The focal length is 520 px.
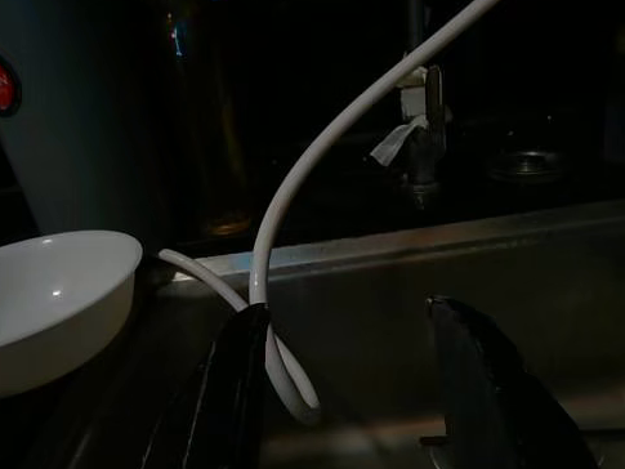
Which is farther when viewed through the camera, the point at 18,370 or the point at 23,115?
the point at 23,115

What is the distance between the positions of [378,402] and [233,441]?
0.461 metres

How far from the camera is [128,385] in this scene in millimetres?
358

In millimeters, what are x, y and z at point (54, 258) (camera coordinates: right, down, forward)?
(-185, 17, 372)

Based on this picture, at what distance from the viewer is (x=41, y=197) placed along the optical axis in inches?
16.65

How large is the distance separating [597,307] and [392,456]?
235 millimetres

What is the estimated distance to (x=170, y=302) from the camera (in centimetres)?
44.6

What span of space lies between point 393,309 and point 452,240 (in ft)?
0.266

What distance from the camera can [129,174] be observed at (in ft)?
1.399

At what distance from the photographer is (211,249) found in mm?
477

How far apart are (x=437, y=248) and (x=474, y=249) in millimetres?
32

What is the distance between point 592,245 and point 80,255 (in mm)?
419

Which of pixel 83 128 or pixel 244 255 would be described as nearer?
pixel 83 128

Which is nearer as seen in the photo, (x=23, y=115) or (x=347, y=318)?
(x=23, y=115)

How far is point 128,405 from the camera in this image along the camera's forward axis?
351mm

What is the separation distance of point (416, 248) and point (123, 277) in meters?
0.261

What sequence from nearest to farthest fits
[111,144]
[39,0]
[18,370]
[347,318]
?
[18,370] → [39,0] → [111,144] → [347,318]

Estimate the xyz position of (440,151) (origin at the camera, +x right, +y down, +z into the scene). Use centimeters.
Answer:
(10.6, -6.9, 43.5)

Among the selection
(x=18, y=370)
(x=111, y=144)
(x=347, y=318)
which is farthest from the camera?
(x=347, y=318)

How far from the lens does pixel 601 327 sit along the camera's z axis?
0.483m

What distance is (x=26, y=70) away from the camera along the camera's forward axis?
14.62 inches

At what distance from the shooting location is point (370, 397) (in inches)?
19.72

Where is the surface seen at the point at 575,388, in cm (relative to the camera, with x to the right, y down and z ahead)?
(25.6, 15.0, 50.4)
